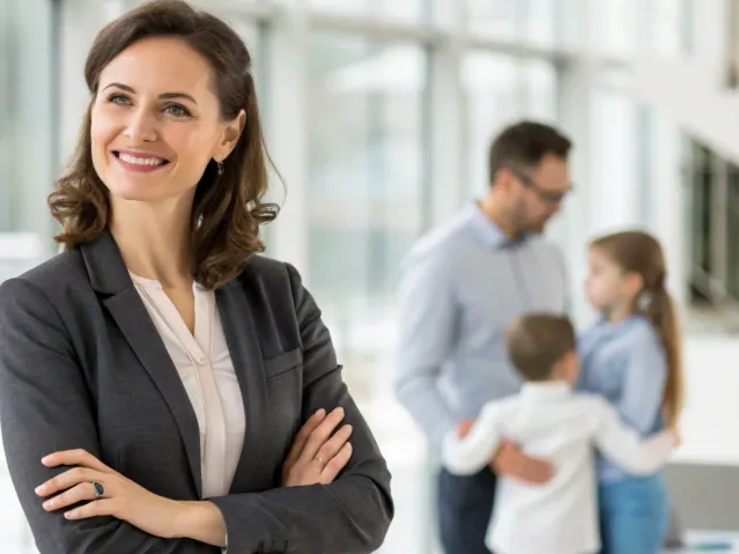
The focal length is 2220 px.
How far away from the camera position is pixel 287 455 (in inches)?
128

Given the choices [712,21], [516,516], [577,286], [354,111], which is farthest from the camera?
[712,21]

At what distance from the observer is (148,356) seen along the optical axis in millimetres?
3015

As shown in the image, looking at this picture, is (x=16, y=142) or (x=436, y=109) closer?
(x=16, y=142)

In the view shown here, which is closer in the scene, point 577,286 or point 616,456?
point 616,456

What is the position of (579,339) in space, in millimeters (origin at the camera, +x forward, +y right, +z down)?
(6957, 660, 196)

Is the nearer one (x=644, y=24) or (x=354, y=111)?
(x=354, y=111)

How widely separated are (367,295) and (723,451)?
434cm

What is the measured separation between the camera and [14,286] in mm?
3056

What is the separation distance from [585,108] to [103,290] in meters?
9.74

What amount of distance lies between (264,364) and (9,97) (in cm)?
396

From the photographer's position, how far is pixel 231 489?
3.14 metres

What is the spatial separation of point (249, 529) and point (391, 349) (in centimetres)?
733

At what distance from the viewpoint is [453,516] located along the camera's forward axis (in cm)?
650

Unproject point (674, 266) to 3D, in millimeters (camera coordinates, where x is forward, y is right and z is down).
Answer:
(14534, 2000, -68)

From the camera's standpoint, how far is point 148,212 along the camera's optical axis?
3198 mm

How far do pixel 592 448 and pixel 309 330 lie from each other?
319 centimetres

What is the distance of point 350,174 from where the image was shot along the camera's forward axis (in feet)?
32.5

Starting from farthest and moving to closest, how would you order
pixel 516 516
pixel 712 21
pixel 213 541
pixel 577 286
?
pixel 712 21, pixel 577 286, pixel 516 516, pixel 213 541

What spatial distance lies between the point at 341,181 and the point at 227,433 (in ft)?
22.1

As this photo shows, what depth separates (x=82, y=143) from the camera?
3222 mm

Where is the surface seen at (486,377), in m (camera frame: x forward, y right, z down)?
(6.63, 0.35, 0.30)

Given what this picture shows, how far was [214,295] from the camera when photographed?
328 cm
